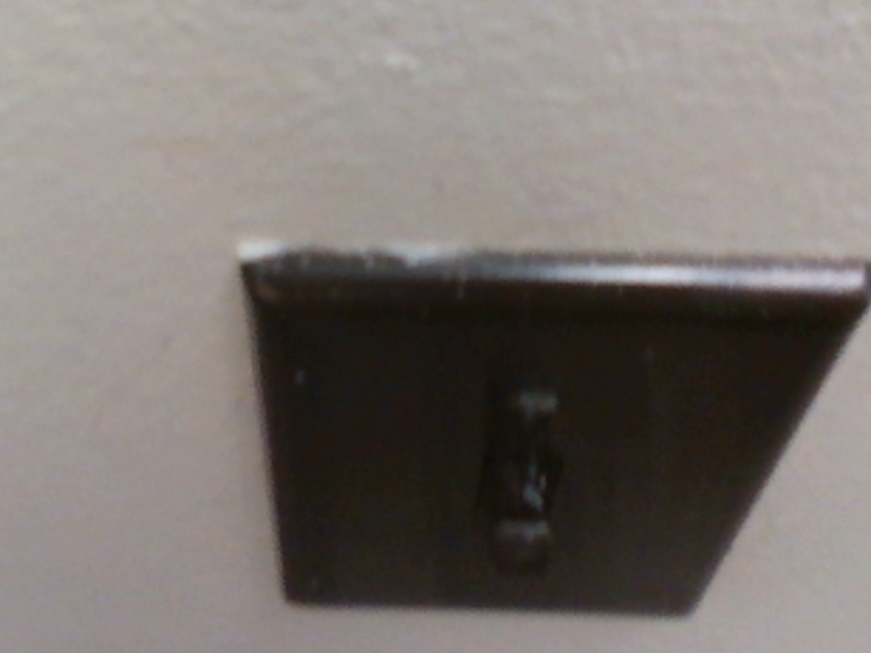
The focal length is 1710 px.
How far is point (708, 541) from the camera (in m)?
0.241
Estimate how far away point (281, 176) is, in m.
0.183
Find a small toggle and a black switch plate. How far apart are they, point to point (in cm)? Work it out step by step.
Small toggle: pixel (527, 487), depth ≈ 22.3 cm
Black switch plate: pixel (388, 456), depth ≈ 22.5 cm
Difference across the image ≈ 1.8 cm
Depth difference = 22.5 - 22.3 = 0.2 cm
Distance = √(difference across the image² + depth difference²) = √(1.8² + 0.2²) = 1.8 cm
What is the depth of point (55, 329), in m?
0.211
